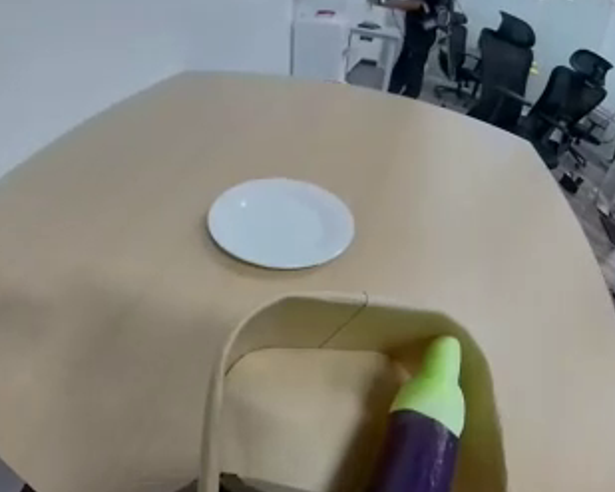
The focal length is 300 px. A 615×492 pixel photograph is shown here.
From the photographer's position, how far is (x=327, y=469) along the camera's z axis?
0.136 m

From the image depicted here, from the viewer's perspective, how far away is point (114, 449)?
5.44 inches

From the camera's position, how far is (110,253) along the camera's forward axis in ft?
0.887

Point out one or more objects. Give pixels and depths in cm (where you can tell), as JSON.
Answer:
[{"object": "purple eggplant", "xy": [420, 457]}, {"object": "thin-walled tan container", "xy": [273, 401], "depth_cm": 15.3}]

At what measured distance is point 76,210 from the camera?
12.67 inches

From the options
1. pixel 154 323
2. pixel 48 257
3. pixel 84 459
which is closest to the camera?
pixel 84 459

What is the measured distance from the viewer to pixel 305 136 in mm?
513

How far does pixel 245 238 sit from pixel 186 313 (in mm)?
105

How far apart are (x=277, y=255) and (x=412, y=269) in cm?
13.5

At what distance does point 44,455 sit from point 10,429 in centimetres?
4.2

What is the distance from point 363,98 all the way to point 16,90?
72.1cm

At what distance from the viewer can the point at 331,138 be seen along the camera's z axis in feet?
1.703

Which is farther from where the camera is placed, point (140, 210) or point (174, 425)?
point (140, 210)

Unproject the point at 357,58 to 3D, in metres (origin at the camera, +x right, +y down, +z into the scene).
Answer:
(0.814, -2.733, 4.393)

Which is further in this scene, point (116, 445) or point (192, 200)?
point (192, 200)

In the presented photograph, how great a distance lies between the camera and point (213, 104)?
620mm

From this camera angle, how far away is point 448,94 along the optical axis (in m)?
3.985

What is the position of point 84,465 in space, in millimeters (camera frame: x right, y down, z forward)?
(-141, 139, 124)
